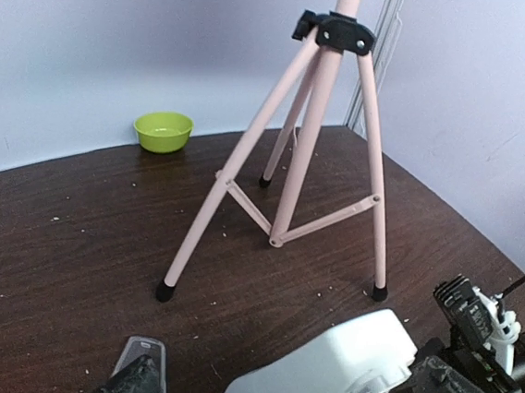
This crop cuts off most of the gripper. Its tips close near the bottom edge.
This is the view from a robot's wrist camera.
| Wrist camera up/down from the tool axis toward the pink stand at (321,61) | up |
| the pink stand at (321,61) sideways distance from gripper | right 29 mm |
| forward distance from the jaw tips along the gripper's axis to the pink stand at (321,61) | 228 mm |
